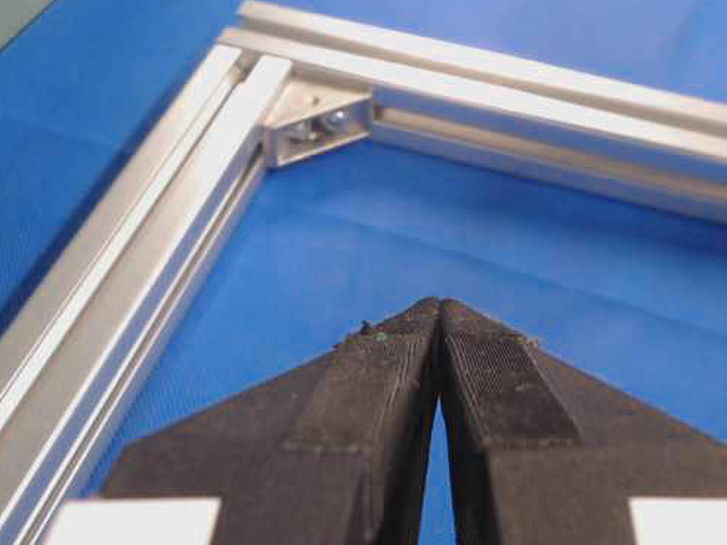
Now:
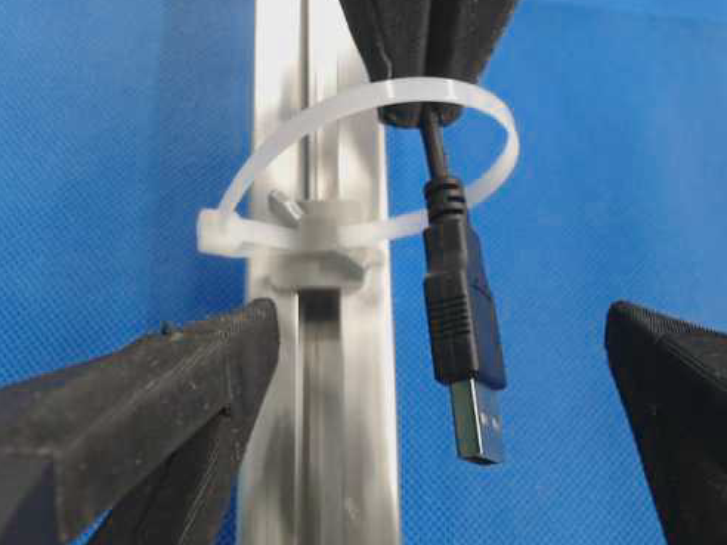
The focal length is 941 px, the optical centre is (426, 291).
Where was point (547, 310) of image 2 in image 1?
out of view
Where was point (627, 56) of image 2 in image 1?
out of view
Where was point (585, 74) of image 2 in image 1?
out of view
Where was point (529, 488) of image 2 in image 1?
out of view
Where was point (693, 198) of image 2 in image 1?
out of view
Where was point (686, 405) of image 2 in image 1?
on the gripper
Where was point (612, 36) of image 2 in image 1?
out of view
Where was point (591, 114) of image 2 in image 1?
out of view
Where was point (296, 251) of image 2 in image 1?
out of view
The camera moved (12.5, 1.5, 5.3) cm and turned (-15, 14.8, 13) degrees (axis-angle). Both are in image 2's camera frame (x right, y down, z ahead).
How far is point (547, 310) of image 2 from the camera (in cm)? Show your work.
Same point in image 1: out of view, so can't triangulate
Estimated depth ≈ 22.5 cm
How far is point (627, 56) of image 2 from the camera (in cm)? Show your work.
Same point in image 1: out of view, so can't triangulate
Estimated depth ≈ 26.5 cm
